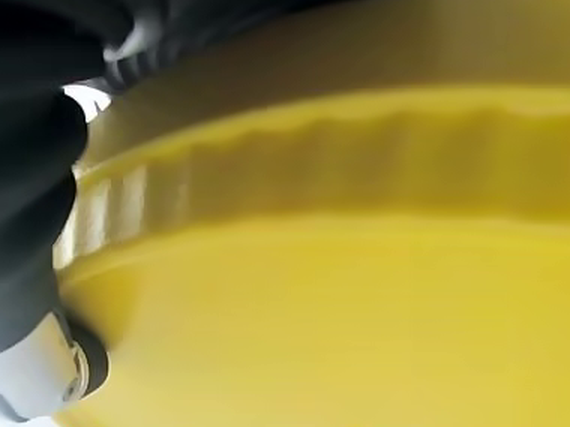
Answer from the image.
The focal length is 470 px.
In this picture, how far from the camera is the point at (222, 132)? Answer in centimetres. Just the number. 6.8
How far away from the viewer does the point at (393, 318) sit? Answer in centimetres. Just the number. 9.5
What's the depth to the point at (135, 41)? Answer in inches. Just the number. 2.7
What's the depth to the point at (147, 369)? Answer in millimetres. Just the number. 125
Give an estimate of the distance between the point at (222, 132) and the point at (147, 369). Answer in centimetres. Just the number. 8.4
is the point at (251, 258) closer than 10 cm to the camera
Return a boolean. True
